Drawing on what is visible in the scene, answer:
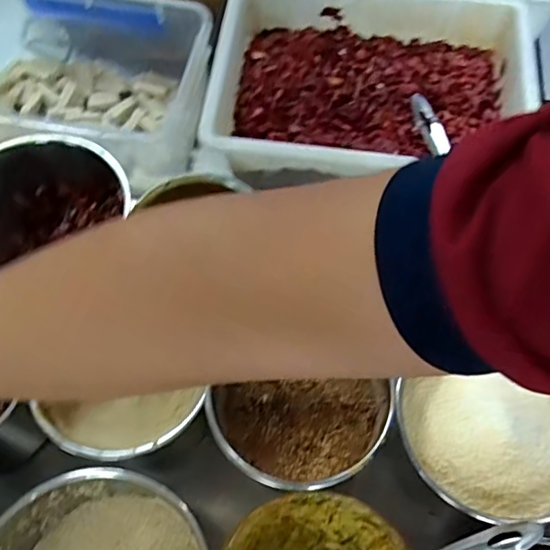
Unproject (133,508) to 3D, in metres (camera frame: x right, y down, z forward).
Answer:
(-0.124, 0.206, 0.458)

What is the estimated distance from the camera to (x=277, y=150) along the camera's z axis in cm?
56.2

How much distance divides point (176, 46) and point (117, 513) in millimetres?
534

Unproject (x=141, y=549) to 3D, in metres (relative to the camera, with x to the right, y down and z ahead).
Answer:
(-0.113, 0.235, 0.440)

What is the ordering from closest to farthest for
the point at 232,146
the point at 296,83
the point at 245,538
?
the point at 245,538 < the point at 232,146 < the point at 296,83

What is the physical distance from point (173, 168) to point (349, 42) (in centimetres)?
26.6

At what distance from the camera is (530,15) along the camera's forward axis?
2.205ft

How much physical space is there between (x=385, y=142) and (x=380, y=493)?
0.399m

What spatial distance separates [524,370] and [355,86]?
567 millimetres

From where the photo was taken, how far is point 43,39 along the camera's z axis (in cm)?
78.2

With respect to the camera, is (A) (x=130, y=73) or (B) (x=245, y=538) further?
(A) (x=130, y=73)

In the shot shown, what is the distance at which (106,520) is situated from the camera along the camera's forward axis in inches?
17.73

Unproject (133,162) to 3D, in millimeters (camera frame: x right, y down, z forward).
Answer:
(-165, -128, 660)

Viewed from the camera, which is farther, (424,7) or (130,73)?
(130,73)

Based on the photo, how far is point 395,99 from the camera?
0.666 m

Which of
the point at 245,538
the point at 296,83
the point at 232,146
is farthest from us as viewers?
the point at 296,83

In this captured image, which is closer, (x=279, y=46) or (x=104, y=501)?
(x=104, y=501)

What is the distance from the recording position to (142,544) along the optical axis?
0.443 metres

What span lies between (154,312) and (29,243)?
15.68 inches

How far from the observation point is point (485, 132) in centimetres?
18.8

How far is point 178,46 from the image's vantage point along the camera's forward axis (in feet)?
2.258

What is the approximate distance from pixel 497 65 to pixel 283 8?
27.0 cm

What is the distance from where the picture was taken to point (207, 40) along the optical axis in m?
0.622
